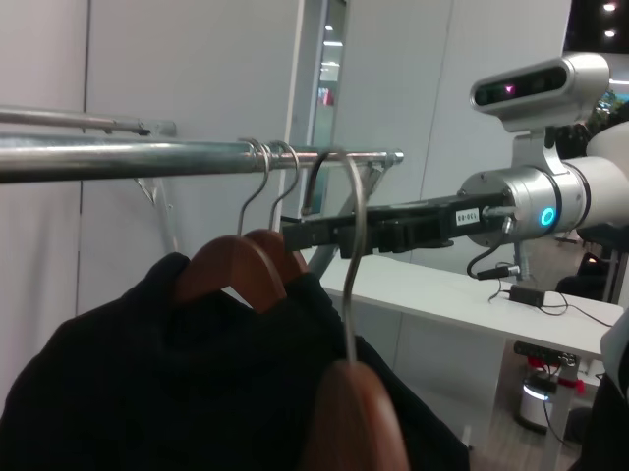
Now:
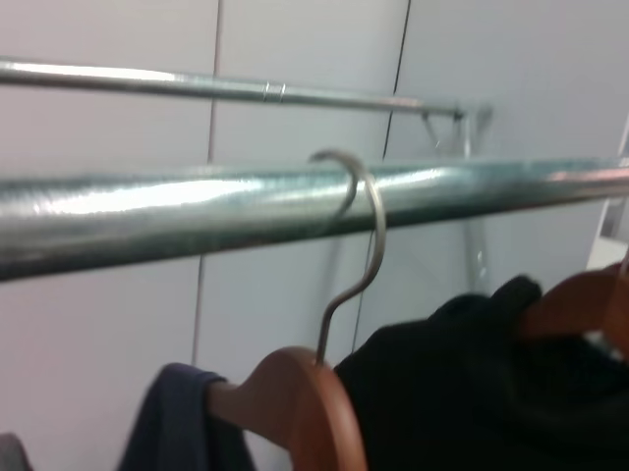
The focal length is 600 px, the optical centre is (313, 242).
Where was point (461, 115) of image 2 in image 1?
[146, 131]
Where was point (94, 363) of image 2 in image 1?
out of view
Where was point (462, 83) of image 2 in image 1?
[147, 102]
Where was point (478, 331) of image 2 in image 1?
[137, 304]
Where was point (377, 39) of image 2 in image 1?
[58, 59]
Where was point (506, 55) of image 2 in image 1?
[181, 76]
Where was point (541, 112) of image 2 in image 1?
[216, 126]
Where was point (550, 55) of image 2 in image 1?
[217, 76]
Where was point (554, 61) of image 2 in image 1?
[221, 82]
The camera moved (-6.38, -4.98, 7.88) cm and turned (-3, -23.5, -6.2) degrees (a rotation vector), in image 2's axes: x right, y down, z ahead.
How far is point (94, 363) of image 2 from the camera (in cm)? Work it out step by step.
Match in image 1: out of view, so can't triangulate
Estimated depth ≈ 100.5 cm
